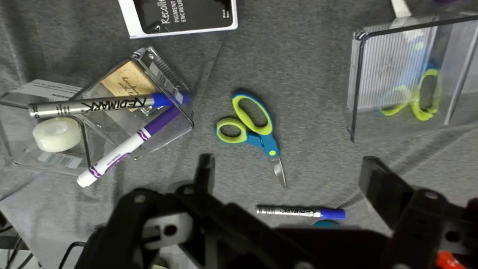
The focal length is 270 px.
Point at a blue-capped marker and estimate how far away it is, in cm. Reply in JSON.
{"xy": [298, 212], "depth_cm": 51.9}
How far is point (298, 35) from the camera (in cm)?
31.9
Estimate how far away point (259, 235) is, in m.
0.083
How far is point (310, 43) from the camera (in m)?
0.326
